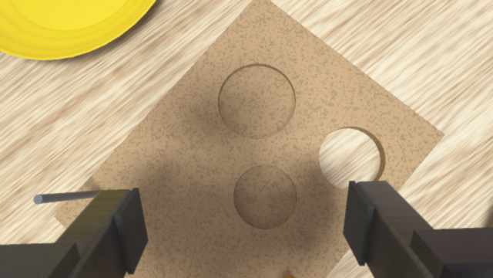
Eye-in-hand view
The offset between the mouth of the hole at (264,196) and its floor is 0.5 centimeters.
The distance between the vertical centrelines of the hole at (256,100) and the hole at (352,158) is 7.1 centimeters.
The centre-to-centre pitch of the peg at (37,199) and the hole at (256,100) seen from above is 11.8 centimeters.
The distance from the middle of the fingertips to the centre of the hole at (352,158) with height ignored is 6.6 centimeters.
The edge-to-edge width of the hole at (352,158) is 4.1 centimeters.
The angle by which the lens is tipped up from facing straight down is 9°.
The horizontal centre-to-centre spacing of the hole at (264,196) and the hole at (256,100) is 6.2 centimeters.
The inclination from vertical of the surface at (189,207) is 90°.
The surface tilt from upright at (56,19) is 90°.
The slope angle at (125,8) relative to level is 24°.
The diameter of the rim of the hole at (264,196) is 4.0 centimeters.
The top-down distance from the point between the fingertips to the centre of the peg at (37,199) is 10.0 centimeters.
